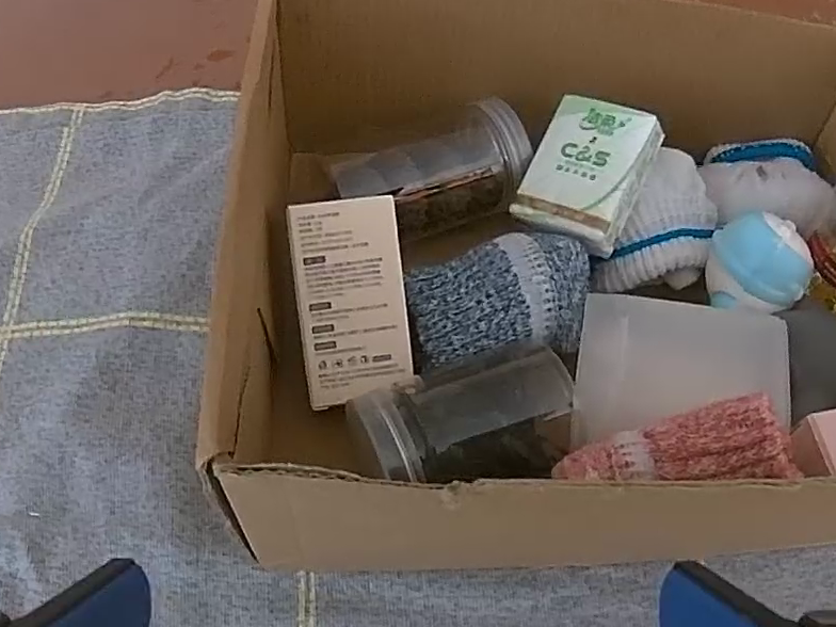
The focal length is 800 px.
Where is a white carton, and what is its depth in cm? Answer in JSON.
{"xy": [351, 293], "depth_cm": 29.5}
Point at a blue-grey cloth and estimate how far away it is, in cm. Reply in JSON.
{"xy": [10, 325], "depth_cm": 33.1}
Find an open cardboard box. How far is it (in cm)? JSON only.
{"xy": [521, 510], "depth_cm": 21.4}
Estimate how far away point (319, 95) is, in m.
0.346
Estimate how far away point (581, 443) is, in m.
0.275
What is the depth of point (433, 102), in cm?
35.2
